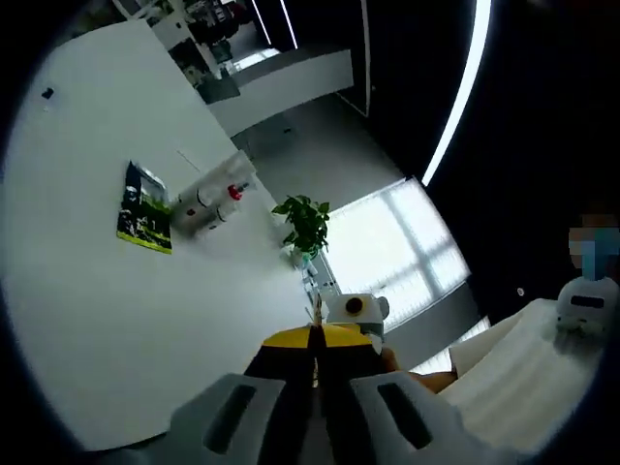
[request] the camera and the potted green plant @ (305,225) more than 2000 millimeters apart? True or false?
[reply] false
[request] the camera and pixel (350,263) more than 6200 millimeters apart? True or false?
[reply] false
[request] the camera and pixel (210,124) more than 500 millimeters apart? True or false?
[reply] true
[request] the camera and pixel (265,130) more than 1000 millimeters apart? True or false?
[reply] true
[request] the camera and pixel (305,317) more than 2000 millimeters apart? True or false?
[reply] false
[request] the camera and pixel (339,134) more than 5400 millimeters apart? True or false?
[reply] false
